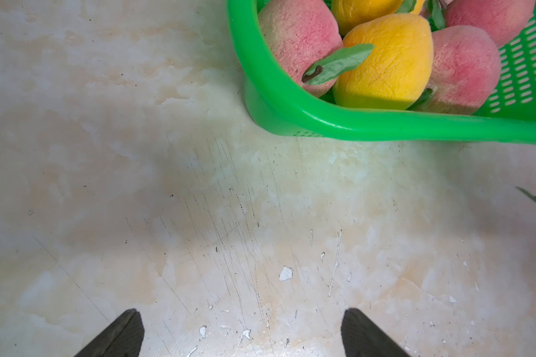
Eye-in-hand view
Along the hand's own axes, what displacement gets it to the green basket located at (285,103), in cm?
right by 2.2, then up by 7.6, then forward by 5.2
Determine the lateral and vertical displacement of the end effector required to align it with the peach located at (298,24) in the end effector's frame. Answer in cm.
right by 3.7, then up by 11.4
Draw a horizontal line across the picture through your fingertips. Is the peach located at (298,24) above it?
yes
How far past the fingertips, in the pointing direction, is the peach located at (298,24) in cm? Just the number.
11.1
